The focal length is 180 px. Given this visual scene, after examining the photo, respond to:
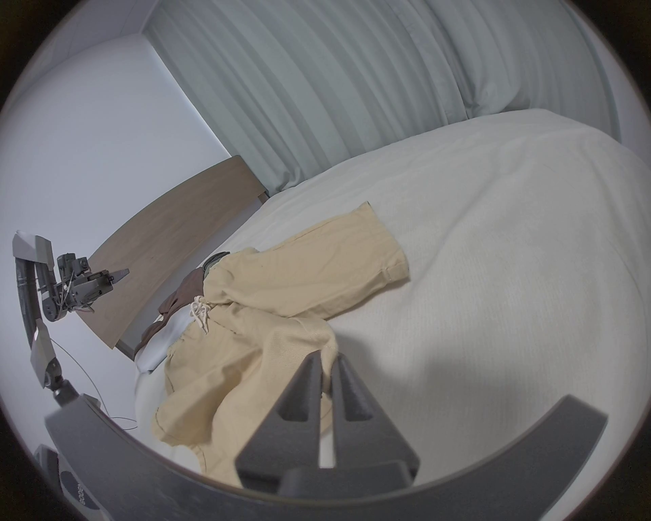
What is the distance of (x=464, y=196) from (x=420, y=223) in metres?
0.090

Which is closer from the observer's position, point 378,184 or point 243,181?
point 378,184

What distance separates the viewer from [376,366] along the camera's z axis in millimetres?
120

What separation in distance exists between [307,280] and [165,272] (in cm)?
99.4

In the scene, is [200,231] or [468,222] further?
[200,231]

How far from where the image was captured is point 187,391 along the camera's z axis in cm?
15.1

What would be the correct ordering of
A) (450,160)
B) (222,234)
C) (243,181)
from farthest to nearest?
(243,181) → (222,234) → (450,160)

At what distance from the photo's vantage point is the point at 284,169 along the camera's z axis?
3.964ft

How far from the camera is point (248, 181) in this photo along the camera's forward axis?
1.265 metres

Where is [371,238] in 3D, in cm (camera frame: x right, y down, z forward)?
(6.3, -3.0, 23.1)

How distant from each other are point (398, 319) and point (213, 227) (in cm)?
122.0

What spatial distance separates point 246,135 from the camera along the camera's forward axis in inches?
41.90

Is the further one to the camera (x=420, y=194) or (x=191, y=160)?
(x=191, y=160)

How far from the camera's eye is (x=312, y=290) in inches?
7.38

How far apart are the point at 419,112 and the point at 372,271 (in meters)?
1.088

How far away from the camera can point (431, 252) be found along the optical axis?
16.8 cm

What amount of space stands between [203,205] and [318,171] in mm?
827

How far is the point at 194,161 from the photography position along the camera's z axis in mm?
990

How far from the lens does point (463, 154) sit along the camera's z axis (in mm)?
309

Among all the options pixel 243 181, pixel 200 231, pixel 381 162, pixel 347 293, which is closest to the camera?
pixel 347 293

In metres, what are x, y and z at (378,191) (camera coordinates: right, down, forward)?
(0.123, -0.159, 0.376)

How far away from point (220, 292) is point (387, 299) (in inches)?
10.26

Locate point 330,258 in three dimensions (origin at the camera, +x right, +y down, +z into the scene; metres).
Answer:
(0.009, -0.005, 0.246)
